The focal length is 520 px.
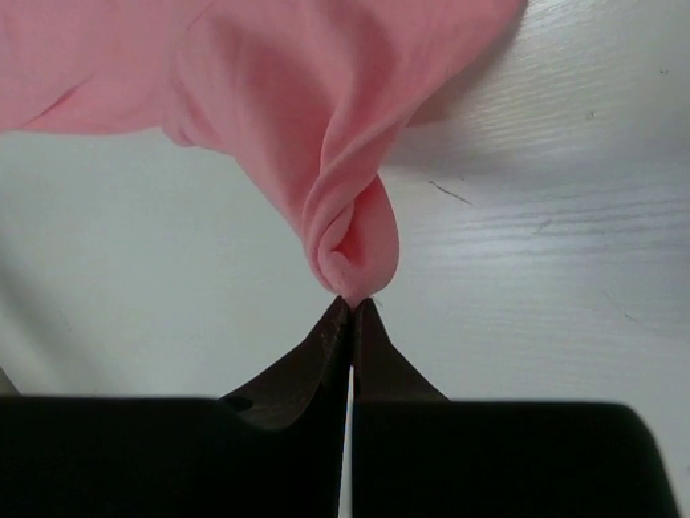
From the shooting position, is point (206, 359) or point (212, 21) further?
point (206, 359)

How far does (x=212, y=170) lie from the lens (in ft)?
0.87

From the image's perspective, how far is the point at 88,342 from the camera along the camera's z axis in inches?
19.19

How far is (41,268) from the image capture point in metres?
0.46

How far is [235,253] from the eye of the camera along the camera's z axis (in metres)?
0.29

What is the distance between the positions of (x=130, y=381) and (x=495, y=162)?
414mm

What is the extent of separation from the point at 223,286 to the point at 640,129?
0.24m

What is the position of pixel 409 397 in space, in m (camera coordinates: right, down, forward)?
(0.010, 0.021, 0.079)

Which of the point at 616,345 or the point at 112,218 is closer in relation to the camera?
the point at 616,345

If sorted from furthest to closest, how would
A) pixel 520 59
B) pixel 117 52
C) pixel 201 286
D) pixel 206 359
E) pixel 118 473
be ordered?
pixel 206 359, pixel 201 286, pixel 117 52, pixel 520 59, pixel 118 473

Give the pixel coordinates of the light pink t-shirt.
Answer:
(271,32)

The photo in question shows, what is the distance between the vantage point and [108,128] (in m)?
0.29

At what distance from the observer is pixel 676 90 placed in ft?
0.44

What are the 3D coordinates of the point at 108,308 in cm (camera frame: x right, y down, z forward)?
(-18.8, 3.9, 42.5)

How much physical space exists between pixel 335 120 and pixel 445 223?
58 mm

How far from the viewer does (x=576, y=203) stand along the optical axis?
167 millimetres

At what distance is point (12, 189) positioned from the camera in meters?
0.41
